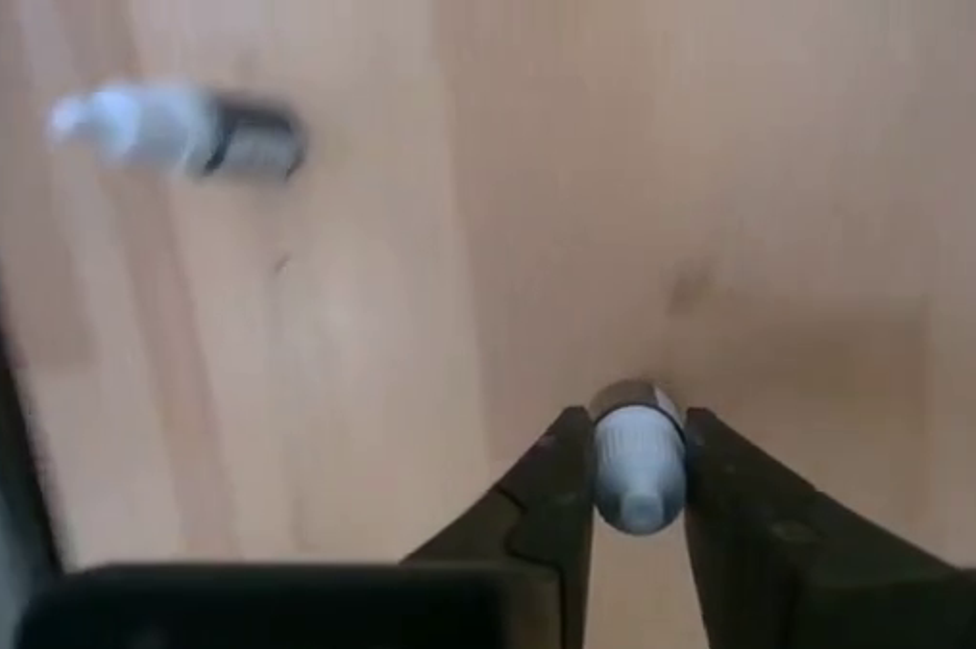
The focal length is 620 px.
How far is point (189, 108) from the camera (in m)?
0.14
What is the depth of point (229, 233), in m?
0.18
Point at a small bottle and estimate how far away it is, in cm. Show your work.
Location: (191, 131)
Edge pixels: (170, 170), (185, 85)
Apparent span = √((185 - 170)² + (170 - 85)²) = 86 px
True span ≈ 1.9 cm
Distance from the camera = focal length · true span / apparent span = 620 · 1.9 / 86 = 13.7 cm
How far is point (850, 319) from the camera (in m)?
0.12
